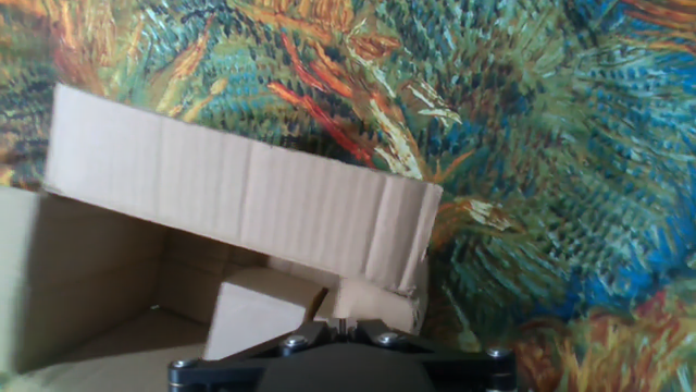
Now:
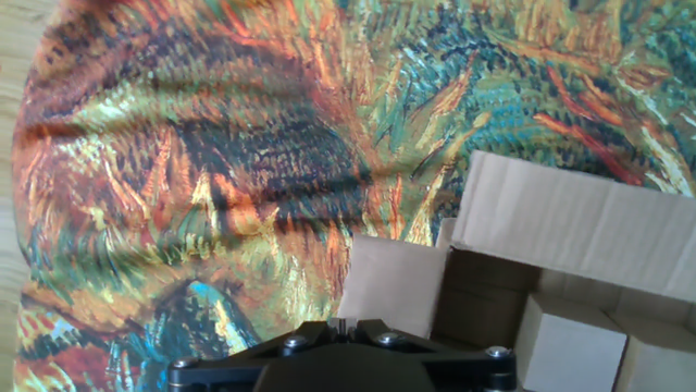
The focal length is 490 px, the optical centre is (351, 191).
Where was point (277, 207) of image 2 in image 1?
[11, 170]
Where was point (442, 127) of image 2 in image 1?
[179, 93]
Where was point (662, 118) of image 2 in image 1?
[391, 90]
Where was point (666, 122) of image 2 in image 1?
[394, 95]
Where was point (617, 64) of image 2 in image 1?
[348, 33]
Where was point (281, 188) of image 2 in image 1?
[23, 152]
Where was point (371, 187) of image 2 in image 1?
hidden
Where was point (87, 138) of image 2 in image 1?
out of view
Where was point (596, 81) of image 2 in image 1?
[327, 49]
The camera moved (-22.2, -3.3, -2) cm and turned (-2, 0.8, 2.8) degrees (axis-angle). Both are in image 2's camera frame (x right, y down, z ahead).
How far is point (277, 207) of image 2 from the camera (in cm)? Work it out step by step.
Same point in image 1: (11, 170)
Lens distortion: small
Without the rotation = (11, 170) rotated by (2, -0.8, -2.8) degrees = (-1, 170)
Disparity in x = -1 - 277 = -278 px
Pixels from centre = -1 - 351 = -352 px
Depth = (focal length * move right - pixels from centre * move ahead) / disparity = (490 * (-22.2) - (-352) * (-2)) / (-278) = (-10878 - 704) / (-278) = -11582 / (-278) = 41.7 cm
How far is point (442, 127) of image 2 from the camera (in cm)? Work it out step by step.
Same point in image 1: (179, 93)
Lens distortion: small
Without the rotation = (179, 93) rotated by (2, -0.8, -2.8) degrees = (165, 83)
Disparity in x = 165 - 442 = -277 px
Pixels from centre = 165 - 351 = -186 px
Depth = (focal length * move right - pixels from centre * move ahead) / disparity = (490 * (-22.2) - (-186) * (-2)) / (-277) = (-10878 - 372) / (-277) = -11250 / (-277) = 40.6 cm
